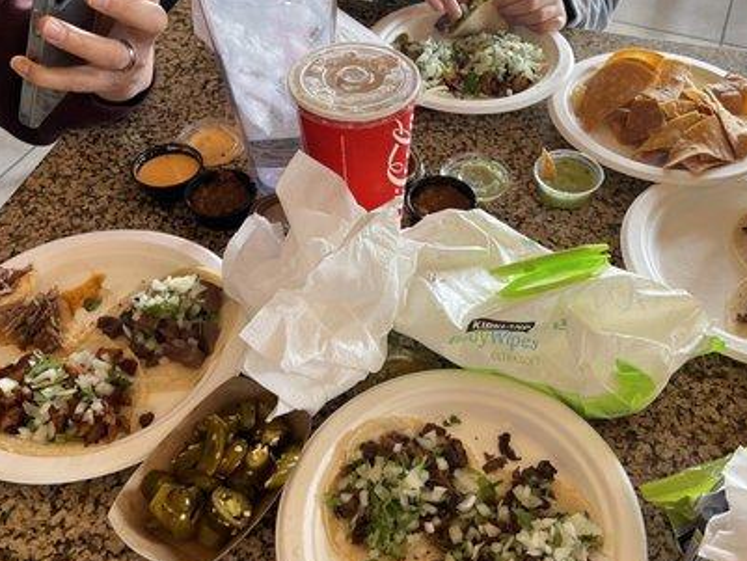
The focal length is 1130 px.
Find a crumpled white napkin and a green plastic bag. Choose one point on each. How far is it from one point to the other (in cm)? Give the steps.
Crumpled white napkin: pixel (317, 287), depth ≈ 74.2 cm
Green plastic bag: pixel (548, 315), depth ≈ 76.0 cm
Gap in the image plane ≈ 15.5 cm
Depth gap = 76.0 - 74.2 = 1.8 cm
Straight-line distance = √(gap in the image plane² + depth gap²) = √(15.5² + 1.8²) = 15.6 cm
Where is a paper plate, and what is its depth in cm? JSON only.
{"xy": [710, 256], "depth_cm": 93.5}
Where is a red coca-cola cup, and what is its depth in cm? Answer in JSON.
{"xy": [358, 116], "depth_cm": 73.9}
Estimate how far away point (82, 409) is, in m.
0.752
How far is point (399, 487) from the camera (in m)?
0.716
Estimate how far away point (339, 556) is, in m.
0.701
